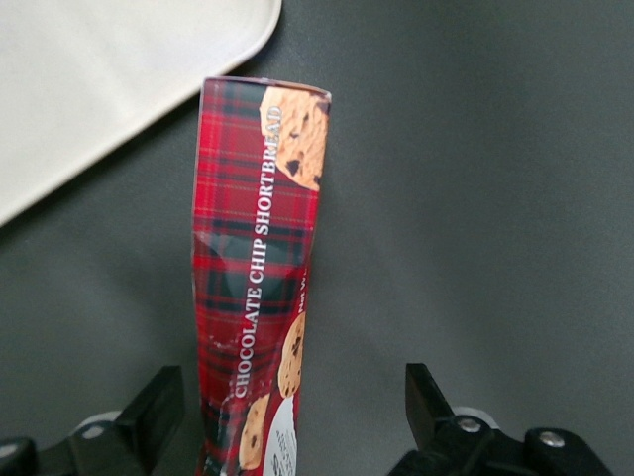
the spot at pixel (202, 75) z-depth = 7.3 inches
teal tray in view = Nope
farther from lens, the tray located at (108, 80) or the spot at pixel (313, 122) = The tray located at (108, 80)
